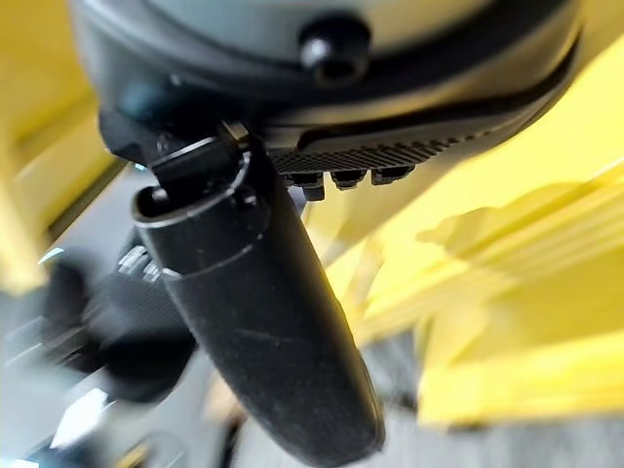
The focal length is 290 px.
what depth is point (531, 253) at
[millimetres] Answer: Approximately 208 mm.
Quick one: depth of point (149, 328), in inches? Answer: Close to 9.5 in.
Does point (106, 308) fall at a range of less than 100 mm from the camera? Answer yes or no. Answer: No.
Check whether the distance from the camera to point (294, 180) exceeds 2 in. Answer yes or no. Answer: Yes.
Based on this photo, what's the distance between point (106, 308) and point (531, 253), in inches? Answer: Approximately 12.7 in.
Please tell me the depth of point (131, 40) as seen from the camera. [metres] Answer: 0.044 m from the camera.
